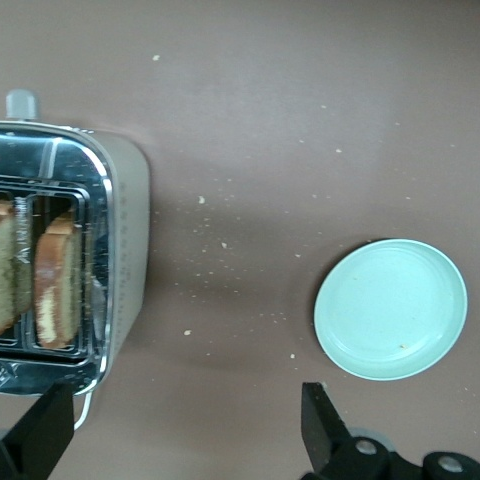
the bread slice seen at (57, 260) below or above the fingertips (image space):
above
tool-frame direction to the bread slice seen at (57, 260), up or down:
up
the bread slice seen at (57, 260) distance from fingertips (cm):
17.0
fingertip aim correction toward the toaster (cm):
left 11.9, up 10.8
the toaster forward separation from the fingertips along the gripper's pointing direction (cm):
15.4
